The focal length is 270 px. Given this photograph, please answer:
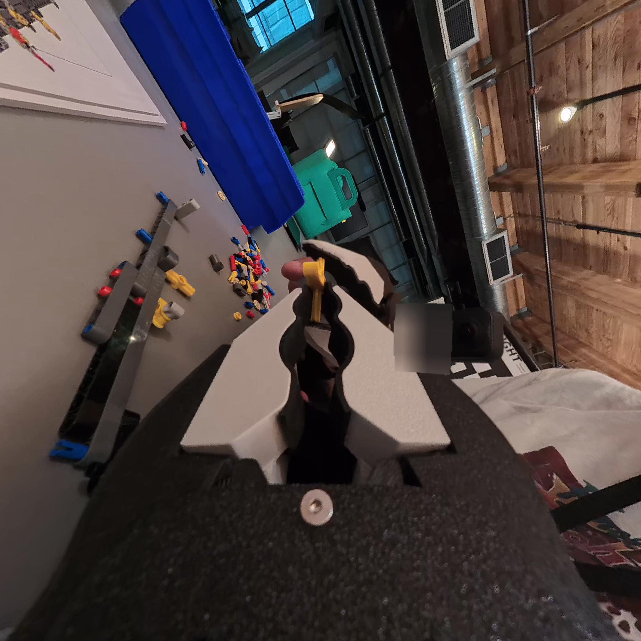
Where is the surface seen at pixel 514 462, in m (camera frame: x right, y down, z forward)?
(0.044, 0.032, 0.061)

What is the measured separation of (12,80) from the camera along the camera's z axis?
133mm

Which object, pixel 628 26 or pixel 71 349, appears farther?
pixel 628 26

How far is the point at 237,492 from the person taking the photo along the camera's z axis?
0.052 meters

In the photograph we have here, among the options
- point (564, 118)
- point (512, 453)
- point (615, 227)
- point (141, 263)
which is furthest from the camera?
point (615, 227)

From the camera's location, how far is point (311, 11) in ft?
16.043

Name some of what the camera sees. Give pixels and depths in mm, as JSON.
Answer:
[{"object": "grey bench", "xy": [69, 215], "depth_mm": 136}]

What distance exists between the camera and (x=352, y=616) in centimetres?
3.8

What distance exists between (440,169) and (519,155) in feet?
4.306

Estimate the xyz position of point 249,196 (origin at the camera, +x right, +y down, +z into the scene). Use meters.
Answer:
(-0.105, -0.184, 0.398)

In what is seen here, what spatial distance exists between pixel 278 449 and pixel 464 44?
3964 mm

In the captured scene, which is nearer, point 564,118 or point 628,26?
point 628,26

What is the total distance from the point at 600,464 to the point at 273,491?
1.207 ft

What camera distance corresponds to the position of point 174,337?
16.8 cm

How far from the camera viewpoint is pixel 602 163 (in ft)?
8.387

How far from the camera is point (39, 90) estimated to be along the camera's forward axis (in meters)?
0.147

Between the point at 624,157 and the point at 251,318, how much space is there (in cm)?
377.6

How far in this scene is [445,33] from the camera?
2.560m
